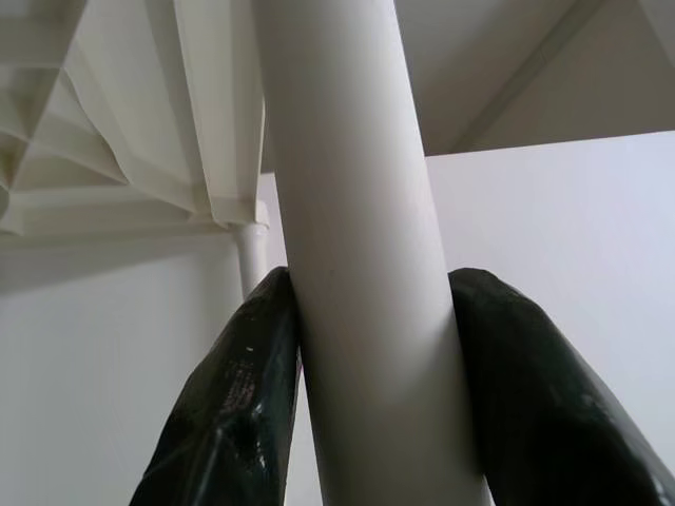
- pixel (x=396, y=365) distance from lens: 0.07 m
- pixel (x=289, y=198) ↔ pixel (x=441, y=420) distance: 0.05 m
- pixel (x=441, y=420) camera range: 0.07 m
- lens-to-pixel (x=379, y=352) distance: 0.07 m
